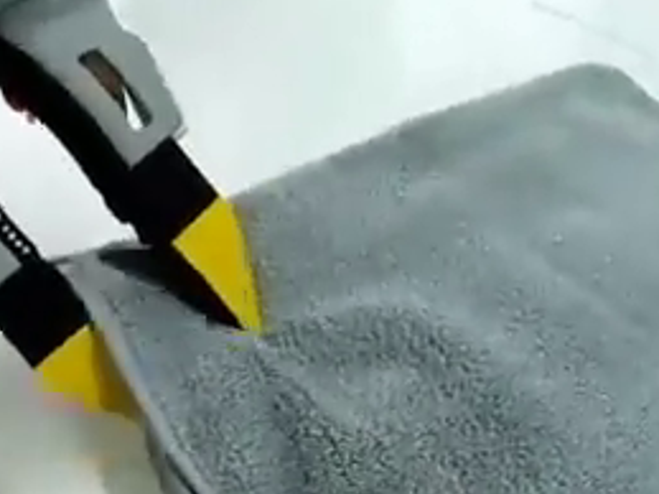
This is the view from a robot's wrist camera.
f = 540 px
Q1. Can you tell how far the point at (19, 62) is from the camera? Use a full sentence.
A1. The distance between the lens and the point at (19, 62) is 12.4 centimetres.

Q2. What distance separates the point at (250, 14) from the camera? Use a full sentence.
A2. The distance between the camera and the point at (250, 14) comes out to 46.2 centimetres.

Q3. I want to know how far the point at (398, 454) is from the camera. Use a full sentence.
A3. The point at (398, 454) lies at roughly 13.5 centimetres from the camera.

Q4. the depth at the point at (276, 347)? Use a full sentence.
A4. The picture puts the point at (276, 347) at a depth of 15.9 centimetres.

